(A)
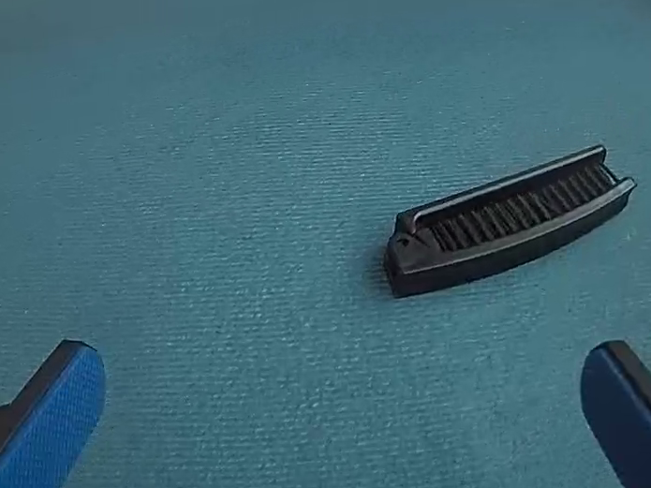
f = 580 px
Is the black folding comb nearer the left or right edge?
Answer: right
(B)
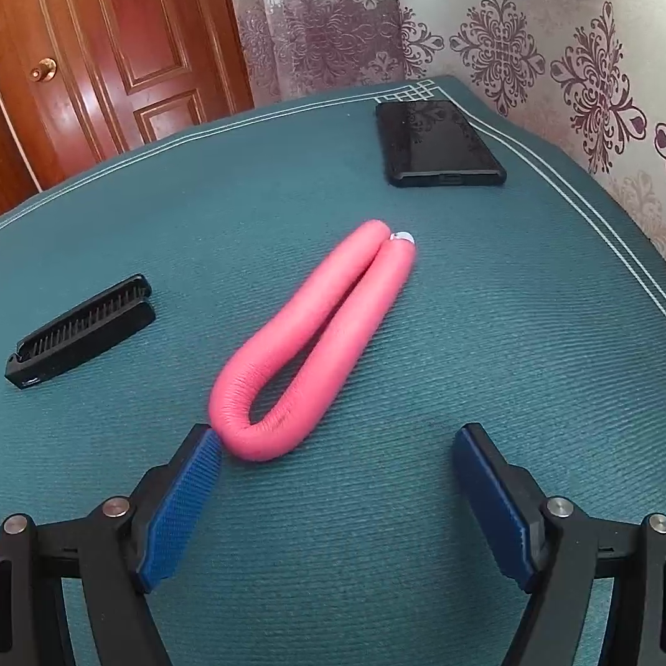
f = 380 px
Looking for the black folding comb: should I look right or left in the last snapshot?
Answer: left
